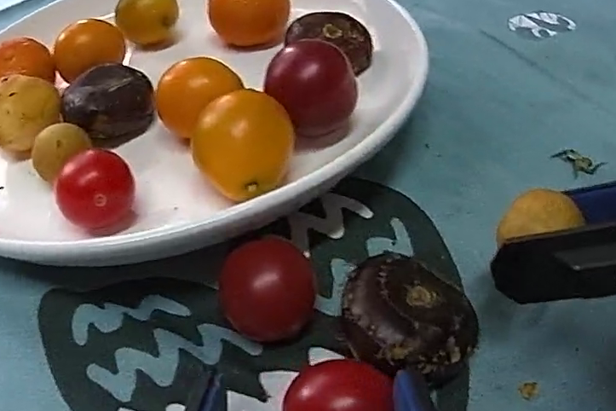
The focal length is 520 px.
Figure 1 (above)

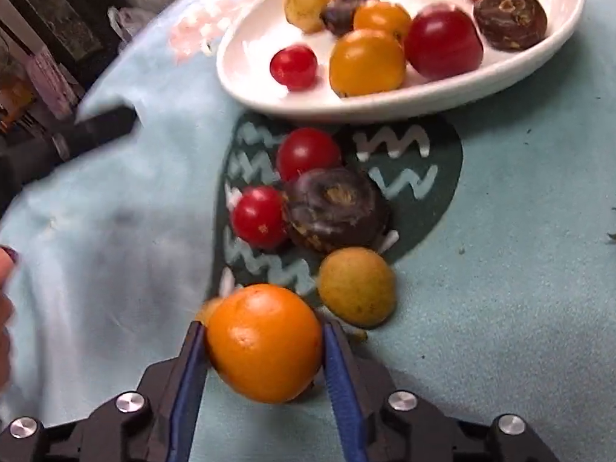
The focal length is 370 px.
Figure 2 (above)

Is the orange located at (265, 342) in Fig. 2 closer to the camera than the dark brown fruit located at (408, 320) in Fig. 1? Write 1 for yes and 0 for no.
1
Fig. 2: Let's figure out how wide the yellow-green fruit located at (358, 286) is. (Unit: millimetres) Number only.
27
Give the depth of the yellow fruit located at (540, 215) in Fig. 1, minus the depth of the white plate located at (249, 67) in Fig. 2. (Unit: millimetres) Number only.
-111
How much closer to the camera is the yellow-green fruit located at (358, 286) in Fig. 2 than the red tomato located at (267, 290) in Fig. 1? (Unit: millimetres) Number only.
31
